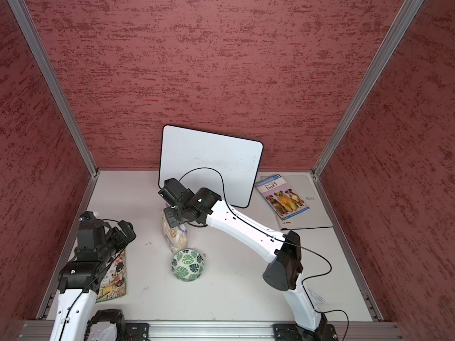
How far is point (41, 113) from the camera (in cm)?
85.4
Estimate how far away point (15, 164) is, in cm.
72.9
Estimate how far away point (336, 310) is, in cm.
66.8
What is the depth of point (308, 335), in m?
0.653
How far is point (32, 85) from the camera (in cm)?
80.7
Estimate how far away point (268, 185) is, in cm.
113.9
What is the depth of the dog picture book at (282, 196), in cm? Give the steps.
Endpoints: (269, 178), (296, 214)
Physical size ≈ 21.4 cm
Size in the image = √((296 - 269)² + (214 - 178)²) = 45 px
Focal length ≈ 230 px
Distance from the camera = focal length × physical size / size in the image = 230 × 21.4 / 45 = 109.4 cm
